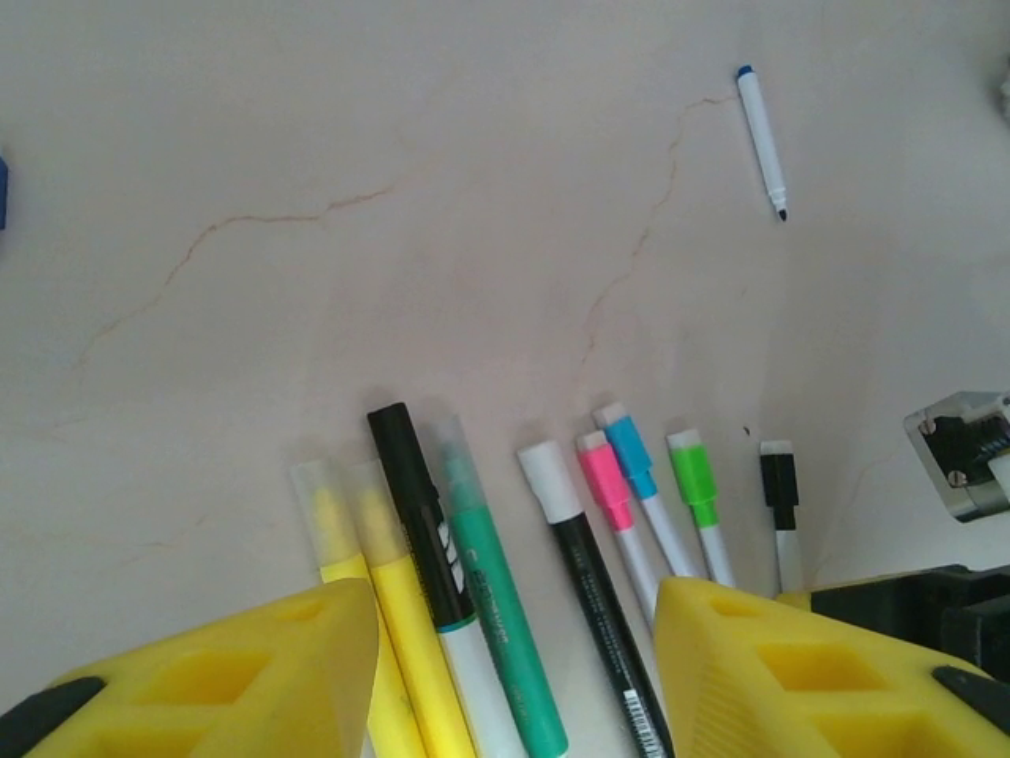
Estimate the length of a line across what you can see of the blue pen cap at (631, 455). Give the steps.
Actual size ≈ 4.2 cm
Endpoints: (606, 405), (652, 495)
Size in the image = √((652 − 606)² + (495 − 405)²) = 101 px
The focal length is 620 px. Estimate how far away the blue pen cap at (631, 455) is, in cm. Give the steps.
Depth = focal length × actual size / size in the image = 620 × 4.2 / 101 = 25.8 cm
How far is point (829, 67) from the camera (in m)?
0.373
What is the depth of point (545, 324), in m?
0.268
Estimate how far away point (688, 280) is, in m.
0.301
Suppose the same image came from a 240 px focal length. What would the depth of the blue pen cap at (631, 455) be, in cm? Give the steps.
Depth = focal length × actual size / size in the image = 240 × 4.2 / 101 = 10.0 cm
